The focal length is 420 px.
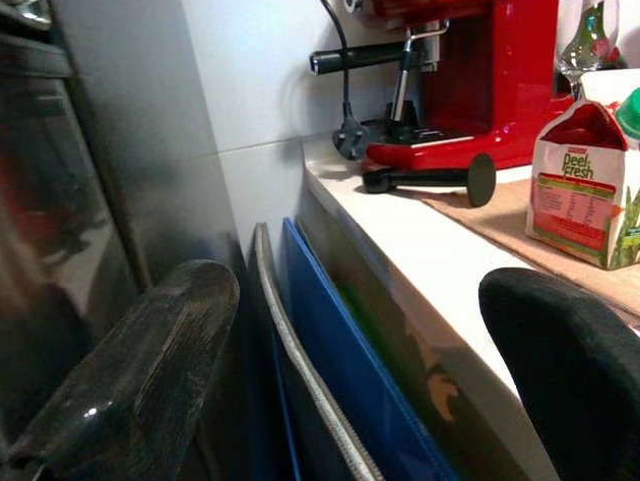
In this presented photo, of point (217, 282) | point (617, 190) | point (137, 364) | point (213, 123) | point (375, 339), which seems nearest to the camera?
point (137, 364)

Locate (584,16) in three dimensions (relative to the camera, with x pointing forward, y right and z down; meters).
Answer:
(0.578, 0.376, -0.318)

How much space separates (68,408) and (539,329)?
0.259 feet

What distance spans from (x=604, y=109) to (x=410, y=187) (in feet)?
0.779

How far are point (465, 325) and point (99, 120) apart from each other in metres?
0.182

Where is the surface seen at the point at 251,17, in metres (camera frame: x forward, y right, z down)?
(0.563, -0.094, -0.304)

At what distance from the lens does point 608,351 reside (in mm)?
62

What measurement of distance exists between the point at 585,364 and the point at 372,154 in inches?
18.51

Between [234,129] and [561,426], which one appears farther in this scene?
[234,129]

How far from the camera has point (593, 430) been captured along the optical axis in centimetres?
6.4

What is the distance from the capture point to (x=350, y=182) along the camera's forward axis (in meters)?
0.526

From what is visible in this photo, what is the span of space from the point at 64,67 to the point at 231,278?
0.079 metres

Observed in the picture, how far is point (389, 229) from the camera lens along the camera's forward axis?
1.144ft

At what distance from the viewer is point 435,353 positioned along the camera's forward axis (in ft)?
0.762

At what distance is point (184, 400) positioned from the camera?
74mm

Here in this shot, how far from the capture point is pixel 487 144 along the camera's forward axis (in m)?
0.470

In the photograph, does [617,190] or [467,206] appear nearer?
[617,190]

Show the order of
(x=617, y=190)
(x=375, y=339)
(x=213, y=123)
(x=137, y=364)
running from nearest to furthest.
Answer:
(x=137, y=364), (x=617, y=190), (x=375, y=339), (x=213, y=123)

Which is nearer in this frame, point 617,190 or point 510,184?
point 617,190

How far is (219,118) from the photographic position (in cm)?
60.4

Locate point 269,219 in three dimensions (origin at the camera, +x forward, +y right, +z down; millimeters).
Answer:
(687, -83, -35)

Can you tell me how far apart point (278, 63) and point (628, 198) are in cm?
49.6

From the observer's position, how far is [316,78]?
24.28 inches
